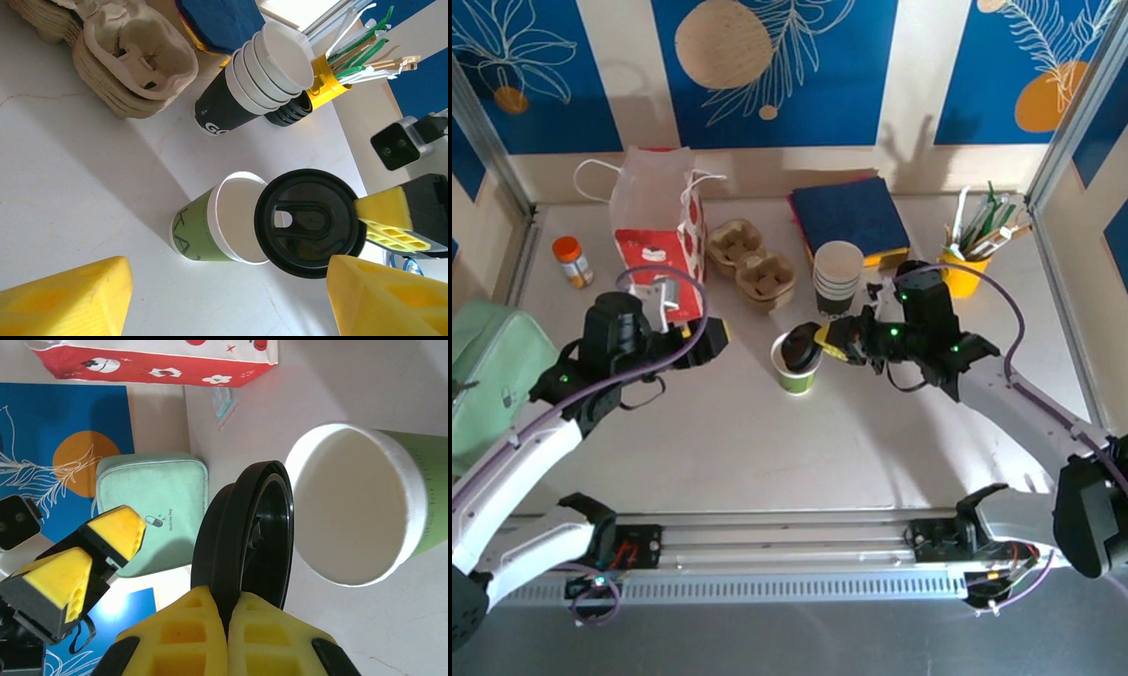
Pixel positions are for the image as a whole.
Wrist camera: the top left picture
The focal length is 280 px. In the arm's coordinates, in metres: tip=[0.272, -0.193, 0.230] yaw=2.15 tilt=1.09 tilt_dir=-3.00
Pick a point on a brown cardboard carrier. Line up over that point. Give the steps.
Brown cardboard carrier: pixel (136, 63)
Going straight down, the gripper lands at: (75, 295)
Gap right in the image: about -0.002 m
Gap up in the image: about 0.239 m
Image right, in the arm's axes = (cos(yaw), sin(yaw)) = (cos(2.15), sin(2.15)) = (-0.547, 0.837)
Image up, in the arm's axes = (-sin(yaw), cos(yaw)) = (-0.837, -0.547)
Move = gap right * image right + gap up * image up = -0.002 * (-0.547, 0.837) + 0.239 * (-0.837, -0.547) = (-0.199, -0.132) m
New position = tip + move = (0.272, -0.193) + (-0.199, -0.132) = (0.073, -0.325) m
Length of the move = sqrt((-0.199)^2 + (-0.132)^2) = 0.239 m
Lined up to begin with (within 0.02 m)? 0.239 >= 0.02, so no
